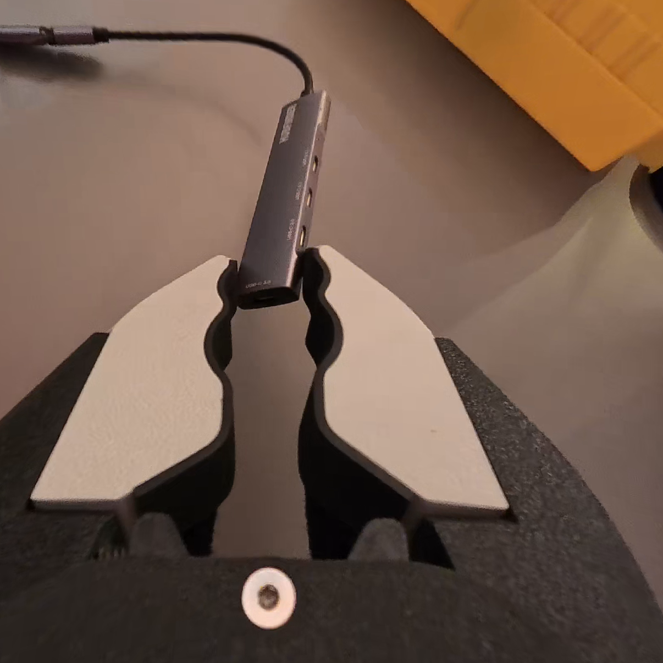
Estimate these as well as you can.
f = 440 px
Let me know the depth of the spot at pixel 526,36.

about 27.2 cm

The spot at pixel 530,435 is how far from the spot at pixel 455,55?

about 31.4 cm

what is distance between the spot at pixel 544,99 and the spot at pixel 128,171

about 26.4 cm

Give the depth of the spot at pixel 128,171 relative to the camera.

about 19.4 cm

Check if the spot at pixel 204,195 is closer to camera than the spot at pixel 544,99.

yes

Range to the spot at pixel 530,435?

about 8.1 cm

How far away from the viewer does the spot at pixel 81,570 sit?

about 5.1 cm

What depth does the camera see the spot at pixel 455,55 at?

about 30.6 cm

